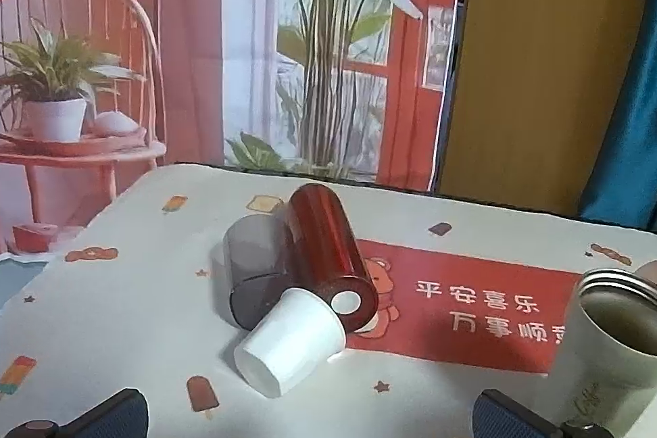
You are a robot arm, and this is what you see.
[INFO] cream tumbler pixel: column 625, row 351
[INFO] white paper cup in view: Yes.
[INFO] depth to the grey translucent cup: 0.43m.
